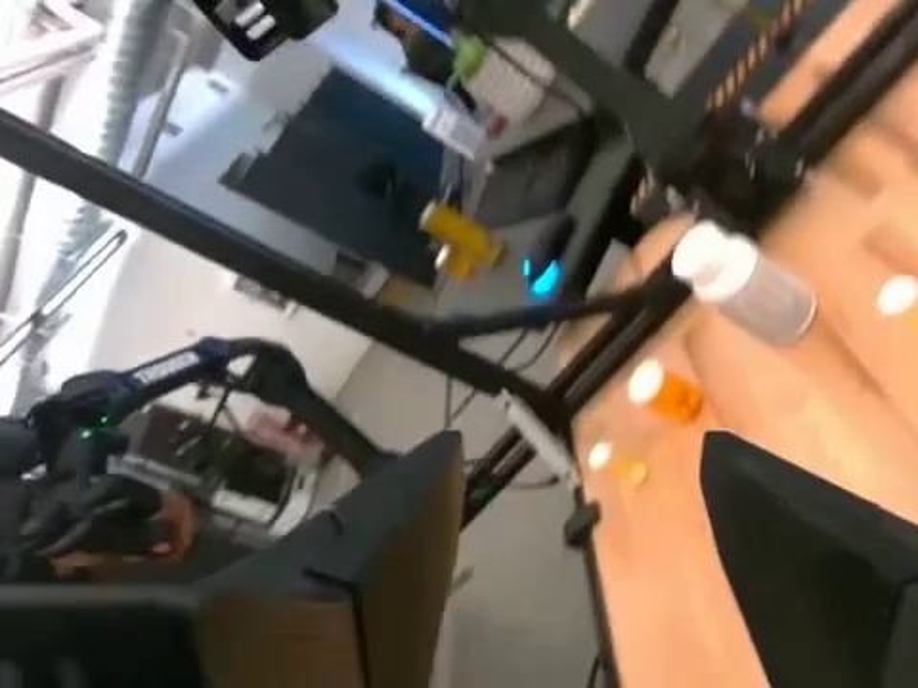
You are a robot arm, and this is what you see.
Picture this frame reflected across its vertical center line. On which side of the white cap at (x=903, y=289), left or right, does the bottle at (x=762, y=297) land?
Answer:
right
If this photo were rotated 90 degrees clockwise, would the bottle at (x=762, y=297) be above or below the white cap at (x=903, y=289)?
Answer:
above
